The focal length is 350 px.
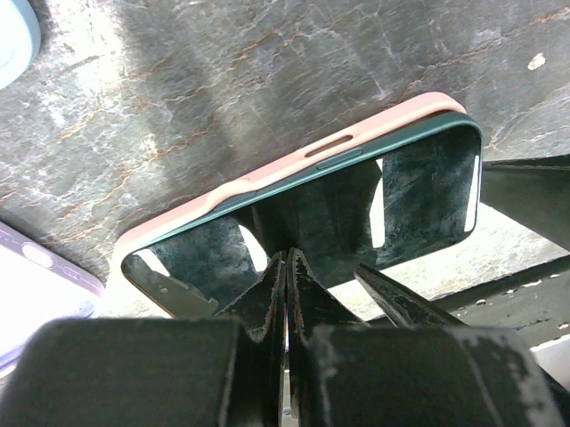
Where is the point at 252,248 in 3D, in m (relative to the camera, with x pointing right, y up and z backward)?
(-0.015, -0.014, -0.144)

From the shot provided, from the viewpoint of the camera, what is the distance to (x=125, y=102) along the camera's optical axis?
0.358ft

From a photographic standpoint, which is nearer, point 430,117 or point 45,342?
point 45,342

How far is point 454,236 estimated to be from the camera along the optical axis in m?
0.163

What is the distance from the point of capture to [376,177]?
13.1 cm

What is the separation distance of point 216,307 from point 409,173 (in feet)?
0.341

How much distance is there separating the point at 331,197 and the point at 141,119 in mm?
72

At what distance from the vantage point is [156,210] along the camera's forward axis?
13.7 cm

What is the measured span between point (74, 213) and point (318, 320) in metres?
0.103

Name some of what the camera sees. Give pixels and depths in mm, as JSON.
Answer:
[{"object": "phone", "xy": [427, 187], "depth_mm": 139}]

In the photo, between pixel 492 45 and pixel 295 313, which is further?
pixel 492 45

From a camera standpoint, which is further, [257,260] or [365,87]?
[257,260]

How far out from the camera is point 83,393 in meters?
0.030

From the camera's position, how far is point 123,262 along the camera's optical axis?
0.133 meters

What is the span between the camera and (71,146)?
11.3 centimetres

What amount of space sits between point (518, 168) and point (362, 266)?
6.9cm

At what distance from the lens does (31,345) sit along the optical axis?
0.033 meters

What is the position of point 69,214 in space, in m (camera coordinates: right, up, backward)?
(-0.082, 0.000, -0.128)
